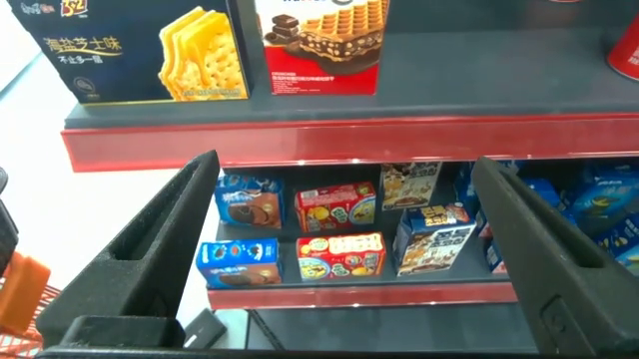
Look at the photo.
In a list sorted by decreasing x-coordinate, would an object exactly at the image centre come after or before the red shelf lip?
Answer: After
Would shifting the blue pack a little to the left in the picture bring it closer to the red shelf lip there?
Answer: No
